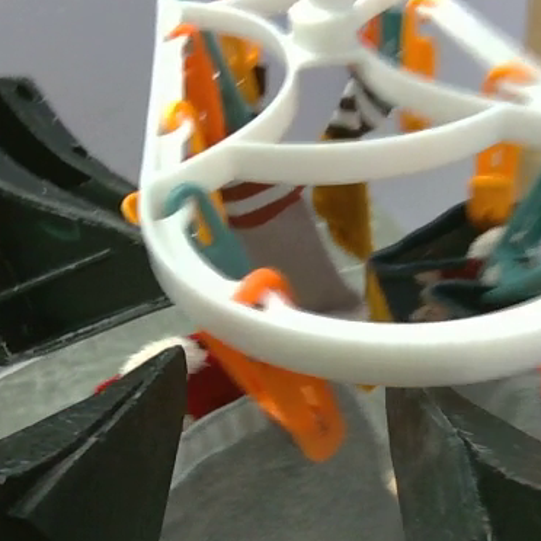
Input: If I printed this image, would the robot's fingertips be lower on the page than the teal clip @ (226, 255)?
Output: Yes.
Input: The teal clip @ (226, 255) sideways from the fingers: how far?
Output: Left: 0.6 in.
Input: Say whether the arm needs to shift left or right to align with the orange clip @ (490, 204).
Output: Right.
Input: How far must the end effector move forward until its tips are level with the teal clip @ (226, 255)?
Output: About 0.7 in.
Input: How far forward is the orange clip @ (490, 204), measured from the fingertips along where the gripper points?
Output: About 2.3 in.
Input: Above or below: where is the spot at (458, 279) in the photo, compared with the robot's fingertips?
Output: Above.
